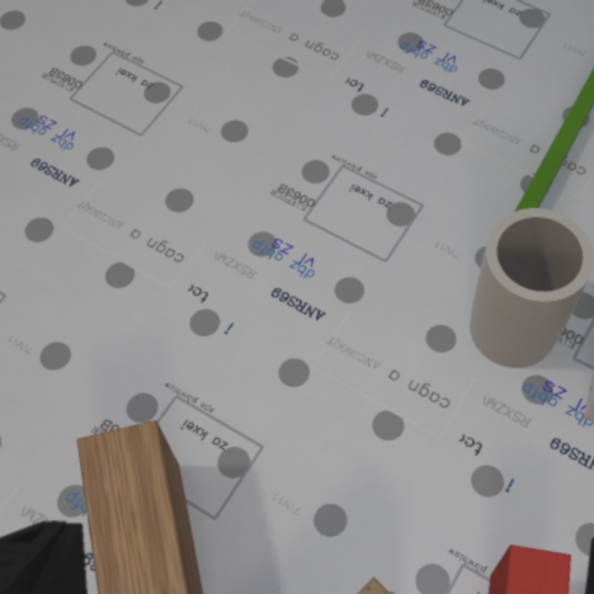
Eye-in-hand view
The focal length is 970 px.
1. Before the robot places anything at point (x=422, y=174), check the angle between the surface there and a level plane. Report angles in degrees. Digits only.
0
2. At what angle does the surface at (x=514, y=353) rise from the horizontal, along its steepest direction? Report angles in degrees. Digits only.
88
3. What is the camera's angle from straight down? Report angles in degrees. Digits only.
27
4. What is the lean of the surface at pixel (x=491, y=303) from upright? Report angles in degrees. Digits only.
0
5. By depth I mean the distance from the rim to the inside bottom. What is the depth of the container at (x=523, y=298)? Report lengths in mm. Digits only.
70
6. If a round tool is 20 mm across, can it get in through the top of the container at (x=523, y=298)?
yes
